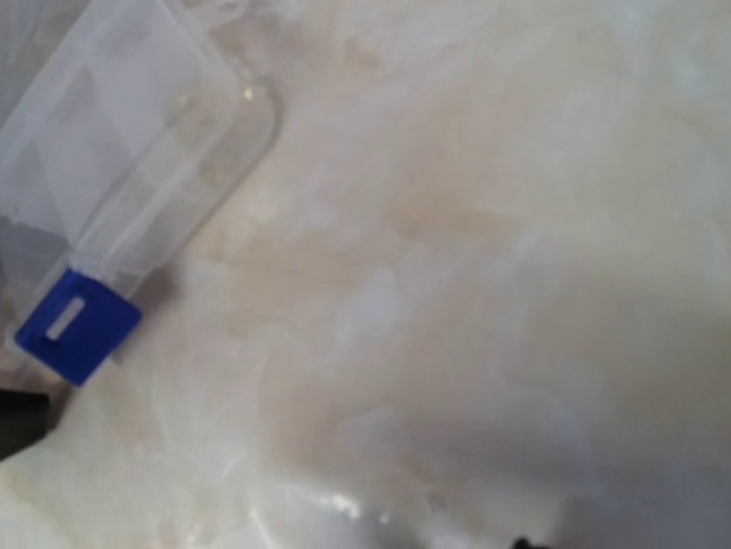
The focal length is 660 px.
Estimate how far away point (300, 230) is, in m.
0.136
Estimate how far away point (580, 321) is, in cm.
10.1
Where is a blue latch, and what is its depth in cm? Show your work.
Pixel: (79, 323)
Endpoints: (44, 299), (111, 353)
Span in the image = √((111 - 44)² + (353 - 299)²) = 86 px
True span ≈ 1.9 cm
Distance = focal length · true span / span in the image = 660 · 1.9 / 86 = 14.6 cm
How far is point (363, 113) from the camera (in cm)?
13.5
